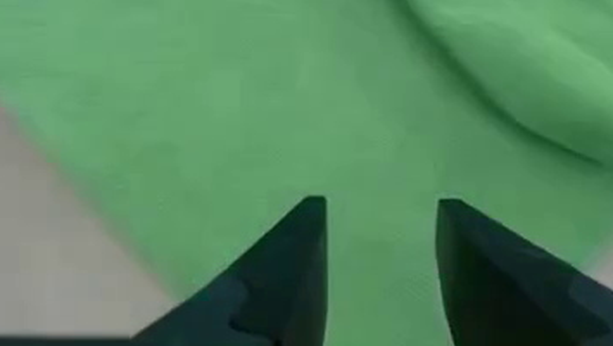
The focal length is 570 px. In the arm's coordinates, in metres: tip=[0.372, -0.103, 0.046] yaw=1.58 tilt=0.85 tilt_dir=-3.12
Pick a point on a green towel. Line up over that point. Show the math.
Green towel: pixel (271, 14)
Spot straight below the gripper: (364, 297)
Gap right in the image ≈ -0.030 m
Gap up in the image ≈ 0.096 m
Image right, in the arm's axes = (cos(yaw), sin(yaw)) = (cos(1.58), sin(1.58)) = (-0.009, 1.000)
Image up, in the arm's axes = (-sin(yaw), cos(yaw)) = (-1.000, -0.009)
Move = gap right × image right + gap up × image up = -0.030 × (-0.009, 1.000) + 0.096 × (-1.000, -0.009) = (-0.096, -0.031) m
Goal = tip + move = (0.372, -0.103) + (-0.096, -0.031) = (0.276, -0.134) m
Distance to move = √((-0.096)² + (-0.031)²) = 0.101 m
Lined up before the move (within 0.02 m)? 0.101 ≥ 0.02, so no
